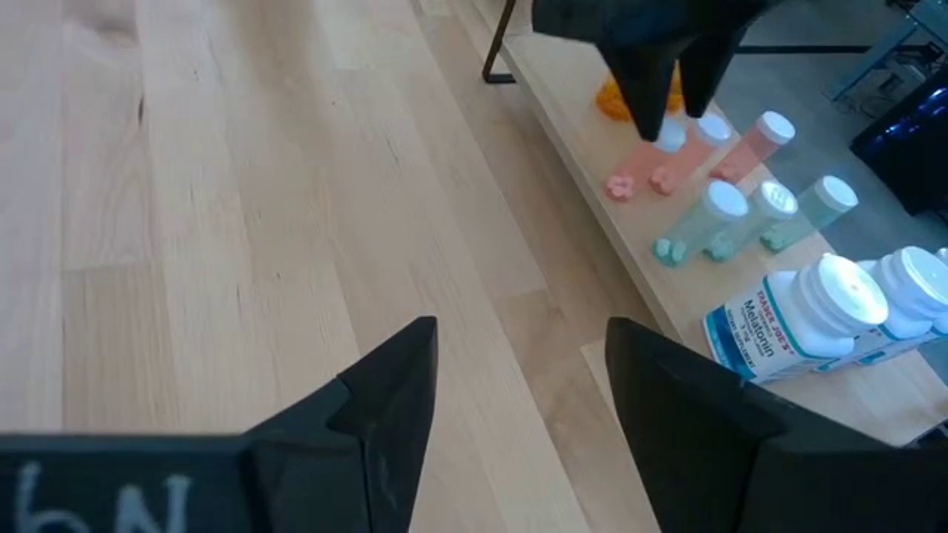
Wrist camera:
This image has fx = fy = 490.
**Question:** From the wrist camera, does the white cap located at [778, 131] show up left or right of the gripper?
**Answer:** Right

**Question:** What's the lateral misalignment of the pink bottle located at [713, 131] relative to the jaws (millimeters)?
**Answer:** Right 149 mm

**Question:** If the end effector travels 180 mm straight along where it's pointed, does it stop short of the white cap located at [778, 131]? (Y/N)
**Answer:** Y

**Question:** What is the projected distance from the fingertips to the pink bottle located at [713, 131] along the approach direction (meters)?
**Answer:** 0.235 m

